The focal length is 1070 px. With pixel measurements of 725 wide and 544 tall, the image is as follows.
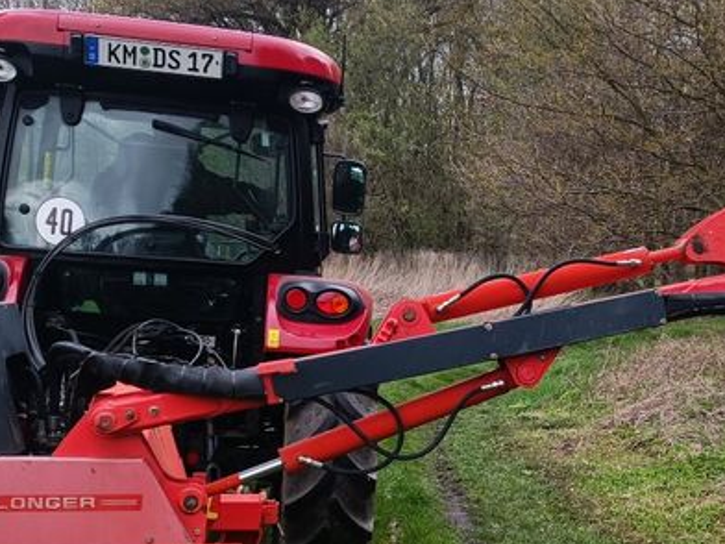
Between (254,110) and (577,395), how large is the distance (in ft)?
22.6

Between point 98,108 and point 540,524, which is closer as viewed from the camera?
point 98,108

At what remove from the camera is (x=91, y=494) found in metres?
3.57

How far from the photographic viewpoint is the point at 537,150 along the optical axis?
1420 centimetres

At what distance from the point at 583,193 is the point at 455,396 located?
8983 millimetres

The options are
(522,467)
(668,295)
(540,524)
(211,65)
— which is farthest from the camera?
(522,467)

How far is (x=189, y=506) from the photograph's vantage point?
3626 millimetres

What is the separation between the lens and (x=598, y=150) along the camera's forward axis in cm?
1282

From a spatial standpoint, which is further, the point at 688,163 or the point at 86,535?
the point at 688,163

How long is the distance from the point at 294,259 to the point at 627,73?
738cm

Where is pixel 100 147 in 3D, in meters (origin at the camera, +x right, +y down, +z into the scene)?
(-1.18, -0.56, 5.33)

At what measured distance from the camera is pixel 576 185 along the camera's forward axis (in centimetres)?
1268

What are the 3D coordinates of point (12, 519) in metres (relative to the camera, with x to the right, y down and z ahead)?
(-1.10, 0.80, 3.58)

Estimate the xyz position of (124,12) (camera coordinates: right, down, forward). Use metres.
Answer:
(-6.42, -7.14, 32.58)

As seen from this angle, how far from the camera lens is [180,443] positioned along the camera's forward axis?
4.28 m

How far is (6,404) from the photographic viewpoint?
388 cm

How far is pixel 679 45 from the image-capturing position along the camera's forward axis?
1124cm

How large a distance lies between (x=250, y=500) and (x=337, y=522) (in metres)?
0.78

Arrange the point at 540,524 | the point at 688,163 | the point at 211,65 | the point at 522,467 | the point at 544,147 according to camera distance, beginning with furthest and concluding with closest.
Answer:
the point at 544,147, the point at 688,163, the point at 522,467, the point at 540,524, the point at 211,65

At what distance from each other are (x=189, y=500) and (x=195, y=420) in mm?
507

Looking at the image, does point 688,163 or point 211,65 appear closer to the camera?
point 211,65

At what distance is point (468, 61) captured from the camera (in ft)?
61.2

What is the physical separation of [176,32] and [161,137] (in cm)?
49
